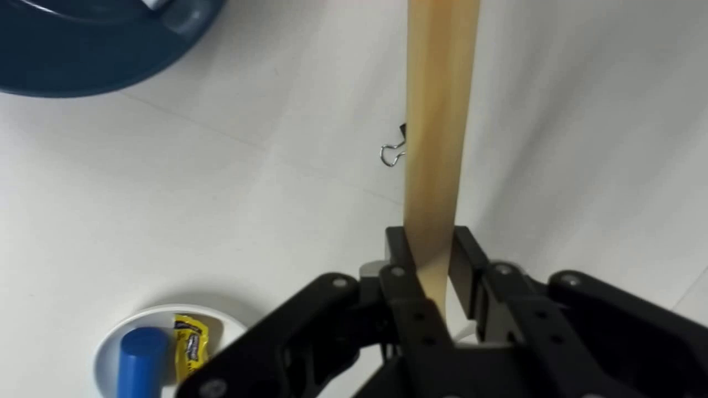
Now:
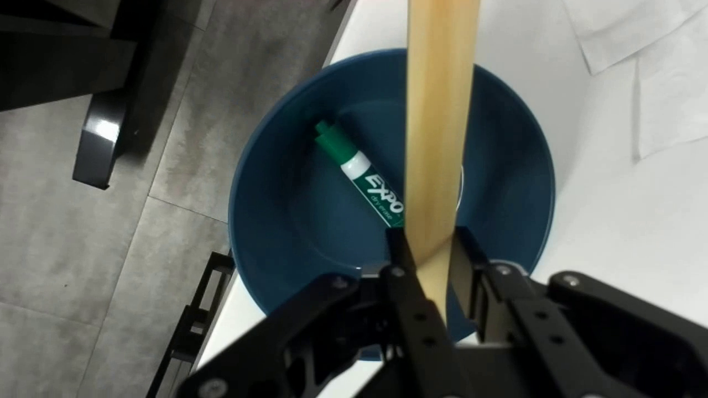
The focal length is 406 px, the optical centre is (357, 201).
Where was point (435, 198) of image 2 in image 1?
moved
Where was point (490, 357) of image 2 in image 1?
on the gripper
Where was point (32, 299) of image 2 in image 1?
out of view
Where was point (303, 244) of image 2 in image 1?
out of view
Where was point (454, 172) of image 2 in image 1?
moved
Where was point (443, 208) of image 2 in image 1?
moved
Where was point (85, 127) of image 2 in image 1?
out of view
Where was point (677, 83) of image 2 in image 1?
out of view
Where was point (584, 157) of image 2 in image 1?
out of view
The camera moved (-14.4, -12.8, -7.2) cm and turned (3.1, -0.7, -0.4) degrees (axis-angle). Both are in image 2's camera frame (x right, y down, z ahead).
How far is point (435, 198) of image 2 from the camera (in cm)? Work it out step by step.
In image 1: it moved, so can't triangulate
Depth ≈ 15.8 cm
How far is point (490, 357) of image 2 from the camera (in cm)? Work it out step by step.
In image 1: it moves with the camera, so can't triangulate
Depth ≈ 9.2 cm
